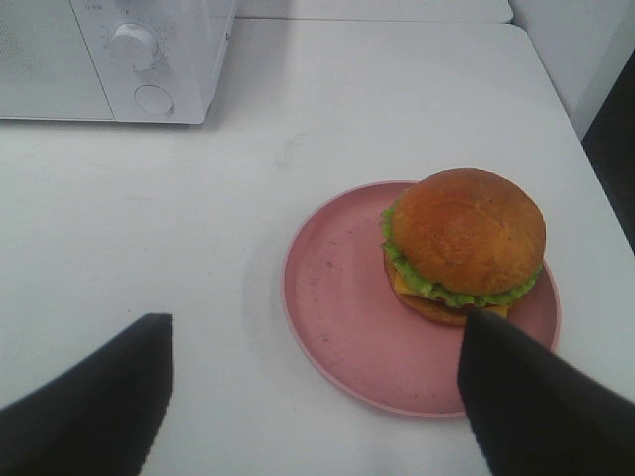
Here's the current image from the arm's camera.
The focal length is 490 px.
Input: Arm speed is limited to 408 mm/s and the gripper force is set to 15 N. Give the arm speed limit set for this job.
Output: The arm speed limit is 408 mm/s.
Input: Please report the distance between the lens and the burger @ (466,243). Round it. Tell me briefly.
Output: Estimated at 13 in.
Input: Out of the pink plate @ (342,308) and pixel (444,446), which is closer in? Tell me briefly.
Output: Pixel (444,446) is closer.
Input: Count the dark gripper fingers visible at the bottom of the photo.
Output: There are two gripper fingers.
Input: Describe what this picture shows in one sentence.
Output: A burger with lettuce and cheese sits on a round pink plate on a white surface, with a grey panel with a knob behind it and dark gripper fingers at the bottom edge.
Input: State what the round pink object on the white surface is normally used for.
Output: It is a plate, normally used for holding or serving food.
